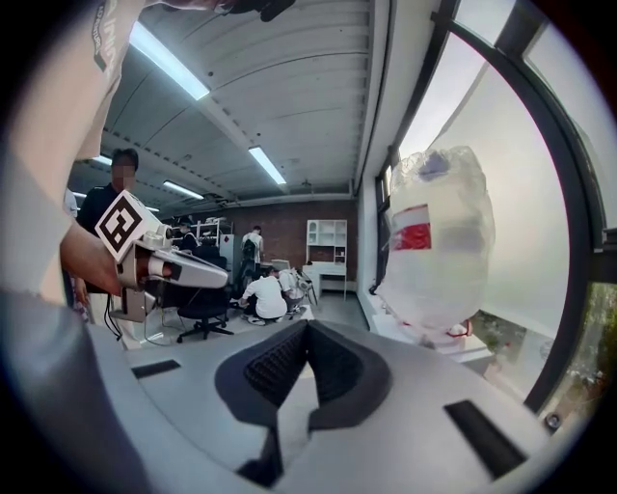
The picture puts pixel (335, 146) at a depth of 219 cm.
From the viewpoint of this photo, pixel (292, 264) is 379 cm away.
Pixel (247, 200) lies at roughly 384 cm from the camera.
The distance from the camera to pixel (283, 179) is 287 cm.
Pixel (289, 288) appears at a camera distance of 222 cm.
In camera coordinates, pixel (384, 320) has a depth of 43 cm.
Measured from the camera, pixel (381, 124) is 136 cm away.
